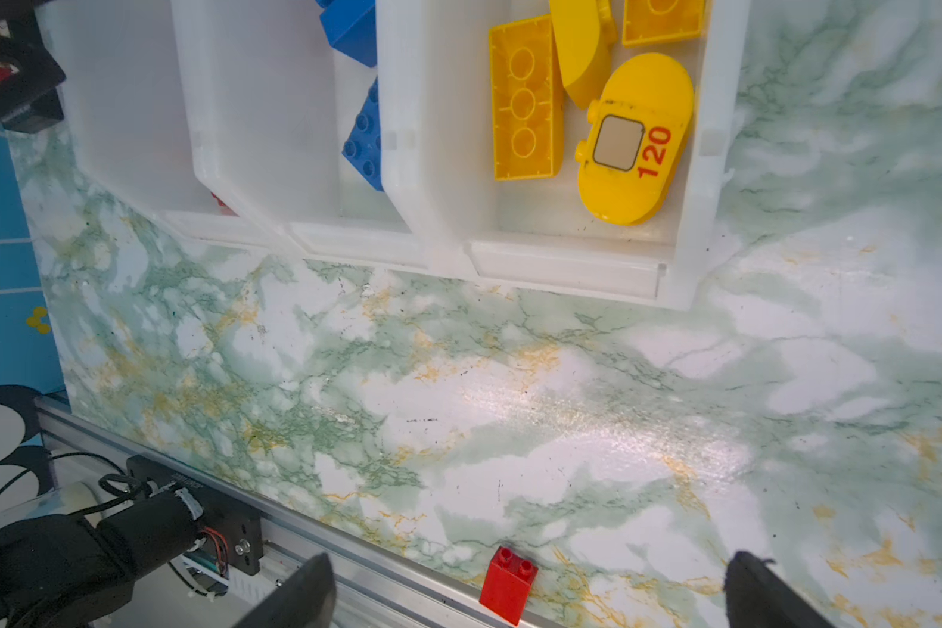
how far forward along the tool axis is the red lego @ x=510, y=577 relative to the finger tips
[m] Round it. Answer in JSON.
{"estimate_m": 0.11}

